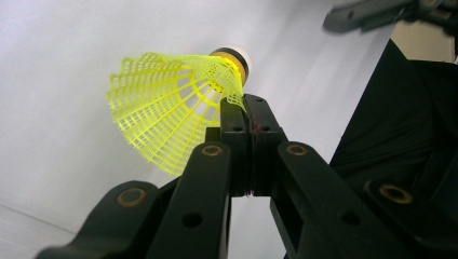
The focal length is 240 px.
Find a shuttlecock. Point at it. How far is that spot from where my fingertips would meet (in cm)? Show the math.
Where the fingertips would meet: at (239, 119), depth ≈ 10.8 cm
Shuttlecock: at (166, 113), depth ≈ 14.5 cm
Ahead = object depth − fingertip depth = 14.5 − 10.8 = 3.7 cm
Right of the fingertips ≈ -4.3 cm
Down from the fingertips ≈ -0.5 cm
Distance = √(ahead² + right² + down²) = √(3.7² + (-4.3)² + (-0.5)²) = 5.7 cm
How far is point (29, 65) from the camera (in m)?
0.15
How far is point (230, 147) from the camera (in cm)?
8.6
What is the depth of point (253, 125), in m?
0.09
